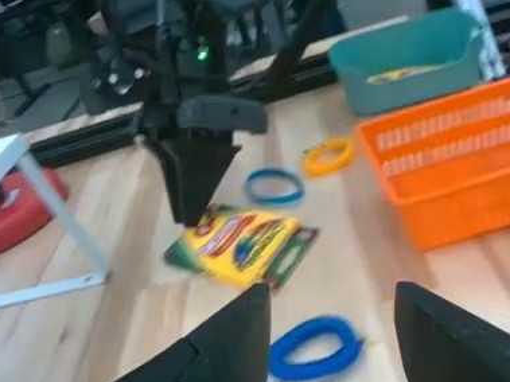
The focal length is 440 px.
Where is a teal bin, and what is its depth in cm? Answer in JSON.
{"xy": [433, 42], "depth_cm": 50.5}
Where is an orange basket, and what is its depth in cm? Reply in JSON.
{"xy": [497, 156], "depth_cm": 36.0}
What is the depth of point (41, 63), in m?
3.883
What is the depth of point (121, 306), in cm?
34.4
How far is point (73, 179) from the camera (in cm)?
55.9
